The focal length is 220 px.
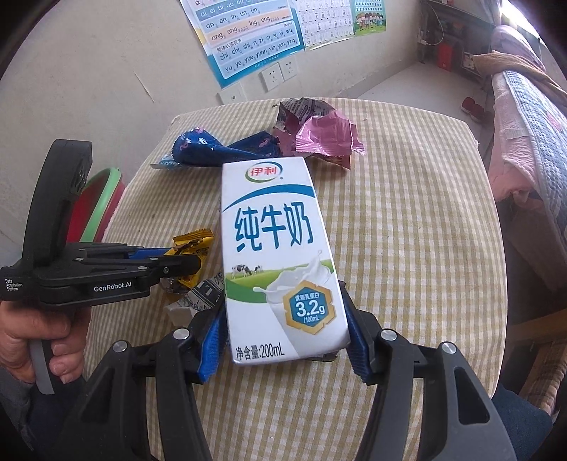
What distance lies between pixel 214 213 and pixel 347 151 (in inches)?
6.00

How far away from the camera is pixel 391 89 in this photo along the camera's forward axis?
1.009 meters

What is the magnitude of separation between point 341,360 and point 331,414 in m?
0.046

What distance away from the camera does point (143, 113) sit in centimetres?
42.1

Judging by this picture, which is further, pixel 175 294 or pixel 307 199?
pixel 175 294

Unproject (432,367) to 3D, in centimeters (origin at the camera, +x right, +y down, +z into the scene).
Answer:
(5.7, 5.0, 5.9)

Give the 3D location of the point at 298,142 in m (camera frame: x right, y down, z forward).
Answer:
(0.012, -0.084, 0.178)

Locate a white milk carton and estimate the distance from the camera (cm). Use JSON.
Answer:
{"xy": [280, 255], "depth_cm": 9.7}

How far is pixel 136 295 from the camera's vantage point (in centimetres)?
11.0

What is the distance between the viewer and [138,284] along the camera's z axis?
113 mm

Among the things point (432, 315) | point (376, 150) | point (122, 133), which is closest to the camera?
point (432, 315)

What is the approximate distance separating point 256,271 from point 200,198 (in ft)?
0.618

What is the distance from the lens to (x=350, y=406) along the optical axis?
0.122 m

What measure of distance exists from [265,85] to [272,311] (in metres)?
0.796

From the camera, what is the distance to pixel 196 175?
0.884 feet

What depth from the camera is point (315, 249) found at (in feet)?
0.327

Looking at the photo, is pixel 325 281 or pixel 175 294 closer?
pixel 325 281

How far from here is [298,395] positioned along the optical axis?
136mm
